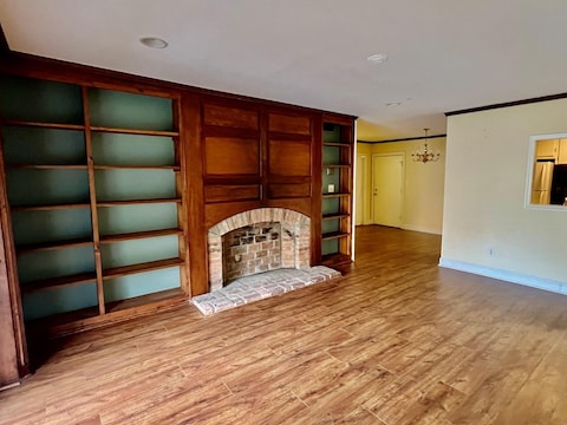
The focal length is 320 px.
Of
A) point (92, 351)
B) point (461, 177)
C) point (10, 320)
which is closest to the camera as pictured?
point (10, 320)

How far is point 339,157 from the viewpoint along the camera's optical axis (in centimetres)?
537

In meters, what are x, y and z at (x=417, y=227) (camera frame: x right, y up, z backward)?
(3.59, -0.39, -8.18)

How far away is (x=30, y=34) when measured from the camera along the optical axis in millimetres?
2312

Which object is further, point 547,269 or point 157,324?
point 547,269

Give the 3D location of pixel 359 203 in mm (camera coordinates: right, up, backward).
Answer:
(2245, 263, -9046)

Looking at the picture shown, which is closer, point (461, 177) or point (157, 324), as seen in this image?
point (157, 324)

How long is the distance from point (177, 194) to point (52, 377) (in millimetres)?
1990

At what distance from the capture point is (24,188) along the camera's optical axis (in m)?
3.03

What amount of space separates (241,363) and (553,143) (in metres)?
4.84

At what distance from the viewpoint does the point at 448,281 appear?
434cm

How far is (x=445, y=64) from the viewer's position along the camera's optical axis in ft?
8.80

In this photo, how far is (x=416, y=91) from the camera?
11.6 ft

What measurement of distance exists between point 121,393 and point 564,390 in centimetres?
312

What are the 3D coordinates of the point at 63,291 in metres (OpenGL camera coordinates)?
(-2.18, -0.78, -3.31)

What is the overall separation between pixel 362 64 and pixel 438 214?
6.08 meters

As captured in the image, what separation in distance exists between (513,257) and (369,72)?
3404mm

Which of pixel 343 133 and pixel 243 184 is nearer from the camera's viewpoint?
pixel 243 184

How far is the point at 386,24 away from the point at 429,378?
2.51 m

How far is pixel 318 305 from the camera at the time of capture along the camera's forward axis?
11.9 feet

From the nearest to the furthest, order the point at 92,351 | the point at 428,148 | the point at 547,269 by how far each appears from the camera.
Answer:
the point at 92,351, the point at 547,269, the point at 428,148

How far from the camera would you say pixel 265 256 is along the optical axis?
4759mm

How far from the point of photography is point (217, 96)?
3.75m
